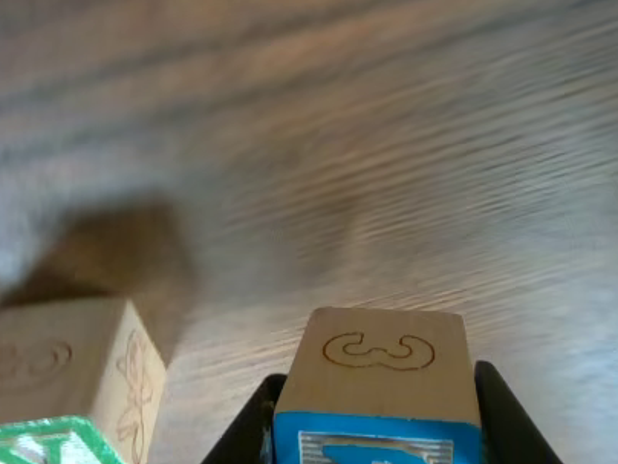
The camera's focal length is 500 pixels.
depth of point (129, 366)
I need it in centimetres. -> 11.7
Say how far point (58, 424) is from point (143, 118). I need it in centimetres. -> 5.9
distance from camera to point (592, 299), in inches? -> 4.9
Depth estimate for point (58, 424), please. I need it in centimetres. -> 9.9
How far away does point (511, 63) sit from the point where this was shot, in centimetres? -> 8.5
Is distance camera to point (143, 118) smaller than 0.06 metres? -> nope
